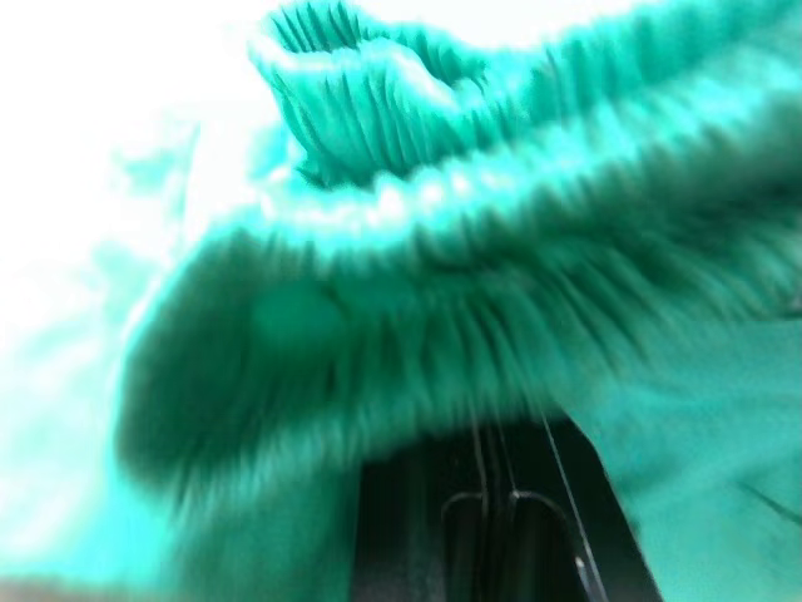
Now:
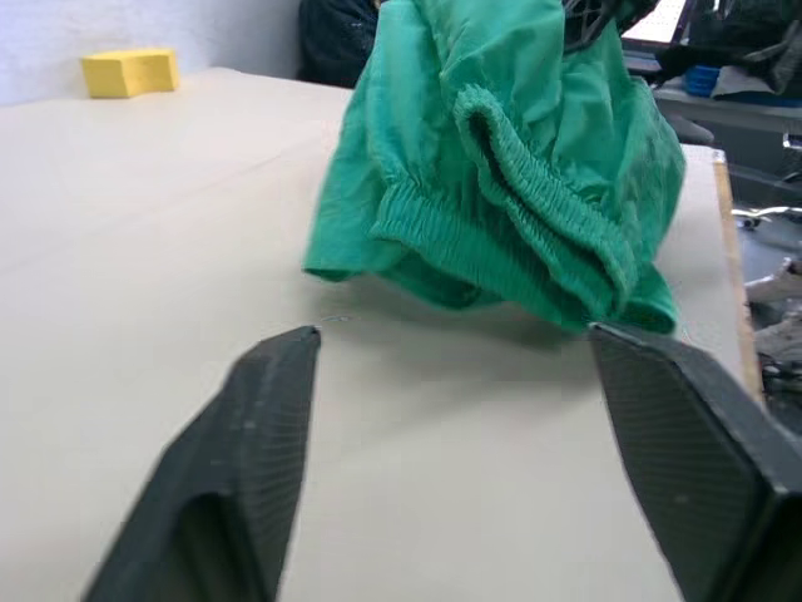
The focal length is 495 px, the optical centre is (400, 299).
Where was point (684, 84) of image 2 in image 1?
out of view
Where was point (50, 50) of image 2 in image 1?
out of view
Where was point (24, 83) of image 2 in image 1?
out of view
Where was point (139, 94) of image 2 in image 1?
out of view
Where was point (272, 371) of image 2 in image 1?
on the gripper
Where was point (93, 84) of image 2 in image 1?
out of view
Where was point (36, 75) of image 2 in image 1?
out of view
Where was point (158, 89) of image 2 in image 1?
out of view
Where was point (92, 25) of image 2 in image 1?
out of view
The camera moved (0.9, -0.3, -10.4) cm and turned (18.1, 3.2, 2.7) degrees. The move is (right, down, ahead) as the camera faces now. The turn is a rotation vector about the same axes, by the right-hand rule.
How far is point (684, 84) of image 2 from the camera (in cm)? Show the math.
Match in image 1: out of view, so can't triangulate
Depth ≈ 104.1 cm
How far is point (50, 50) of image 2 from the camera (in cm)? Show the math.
Match in image 1: out of view, so can't triangulate
Depth ≈ 61.3 cm
